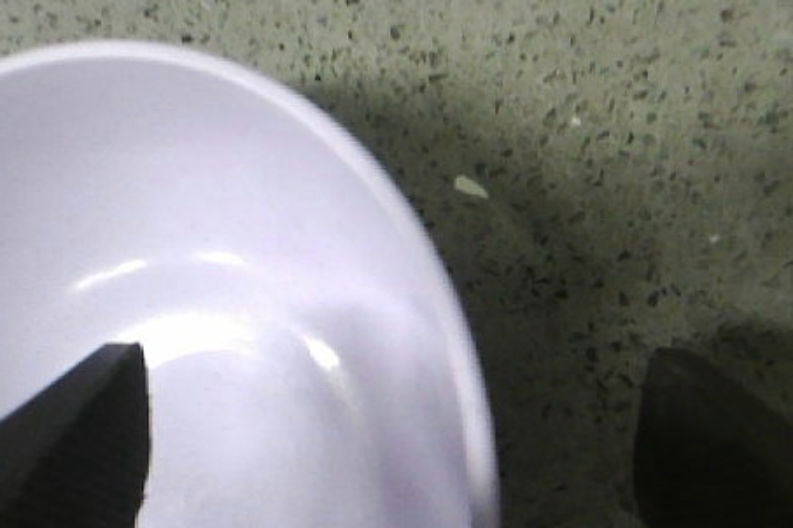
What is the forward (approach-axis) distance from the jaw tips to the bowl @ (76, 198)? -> 5.1 centimetres
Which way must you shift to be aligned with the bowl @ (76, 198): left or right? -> Left
